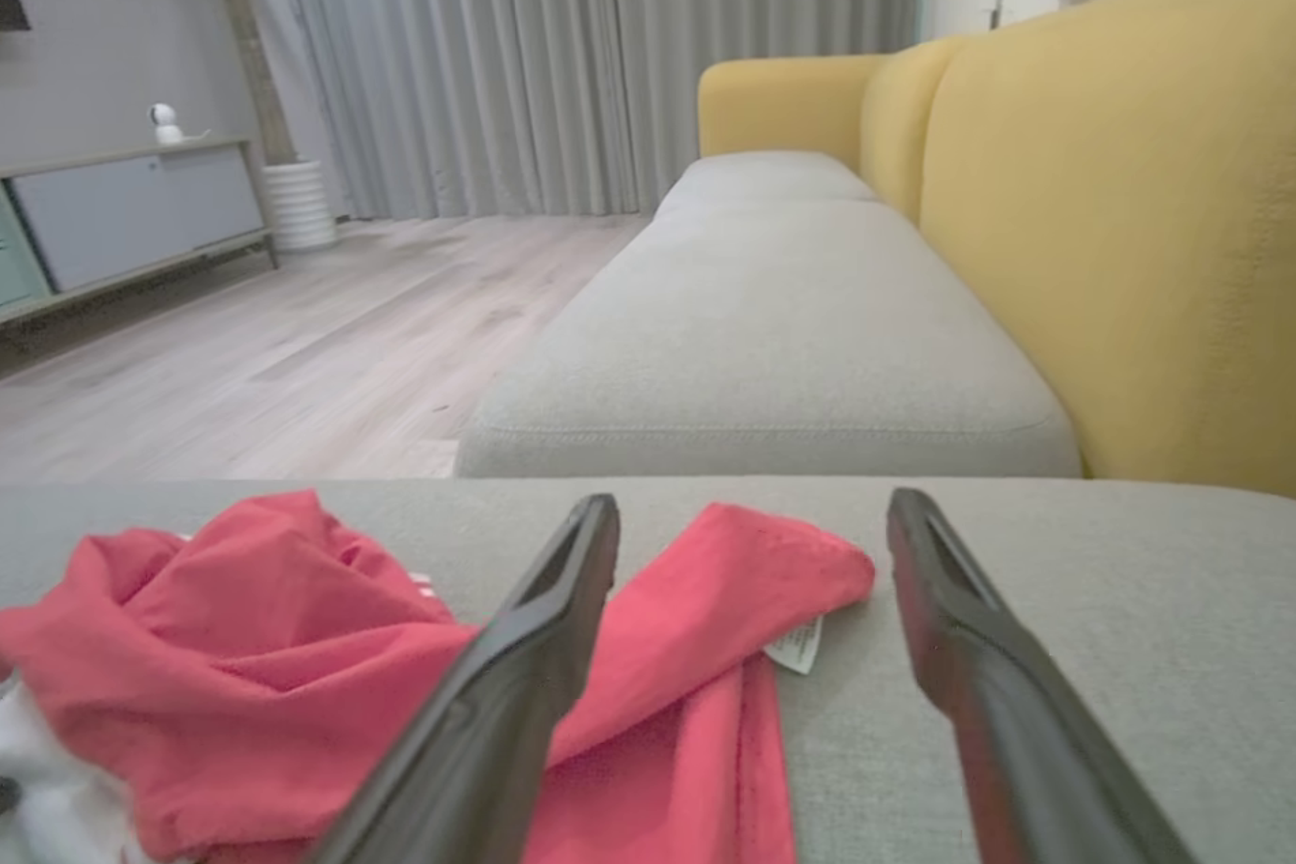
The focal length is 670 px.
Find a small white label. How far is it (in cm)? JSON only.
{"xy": [797, 642], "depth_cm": 26.8}
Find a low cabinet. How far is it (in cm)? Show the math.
Location: (76, 214)
Edges: (30, 168), (72, 302)
Size in the image = sqrt((72 - 30)^2 + (302 - 168)^2) = 140 px
True size ≈ 36.0 cm
Distance from the camera = focal length * true size / size in the image = 670 * 36.0 / 140 = 172.3 cm
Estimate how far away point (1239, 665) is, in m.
0.263
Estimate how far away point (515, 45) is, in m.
3.188
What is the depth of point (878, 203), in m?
1.393
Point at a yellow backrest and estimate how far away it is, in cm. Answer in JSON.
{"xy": [1236, 214], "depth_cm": 44.2}
